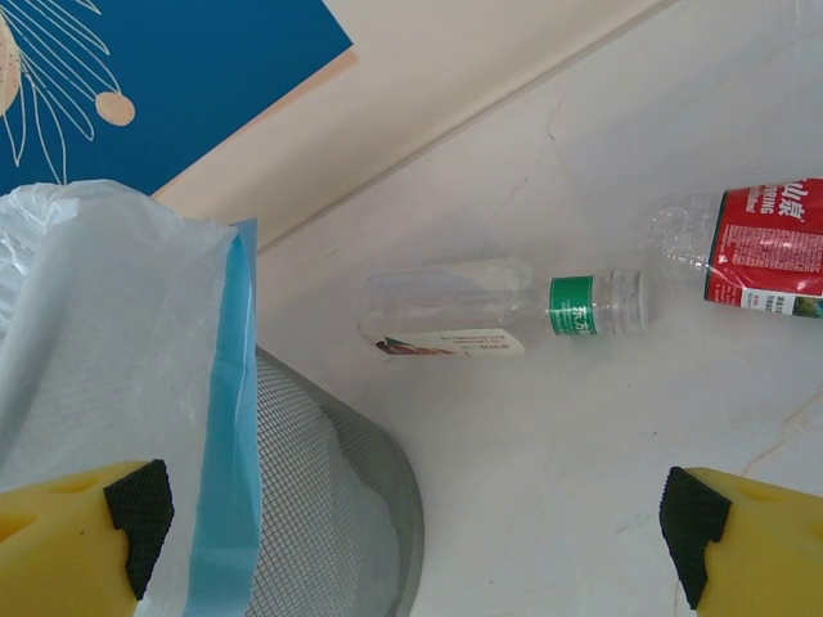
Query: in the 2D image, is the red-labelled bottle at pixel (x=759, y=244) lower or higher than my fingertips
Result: Higher.
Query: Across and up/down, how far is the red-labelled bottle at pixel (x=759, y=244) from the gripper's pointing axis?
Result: Right: 19.4 centimetres, then down: 2.2 centimetres.
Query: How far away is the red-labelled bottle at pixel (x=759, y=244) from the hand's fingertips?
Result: About 28.0 centimetres.
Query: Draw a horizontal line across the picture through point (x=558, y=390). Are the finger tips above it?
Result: No.
